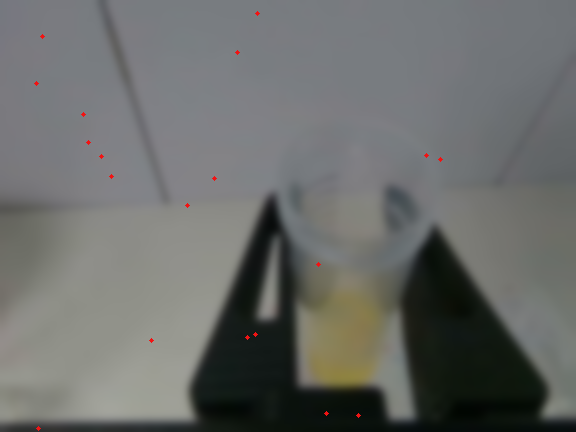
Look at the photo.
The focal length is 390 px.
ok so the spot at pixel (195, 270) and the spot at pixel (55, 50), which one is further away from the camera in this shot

spot at pixel (195, 270)

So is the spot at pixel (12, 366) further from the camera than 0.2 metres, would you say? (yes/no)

Yes

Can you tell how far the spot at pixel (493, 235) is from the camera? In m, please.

0.429

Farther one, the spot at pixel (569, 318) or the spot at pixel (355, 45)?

spot at pixel (569, 318)

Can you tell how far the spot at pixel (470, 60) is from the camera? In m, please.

0.331

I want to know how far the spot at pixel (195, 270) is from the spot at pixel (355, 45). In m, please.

0.260

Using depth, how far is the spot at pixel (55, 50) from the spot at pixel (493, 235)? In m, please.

0.457

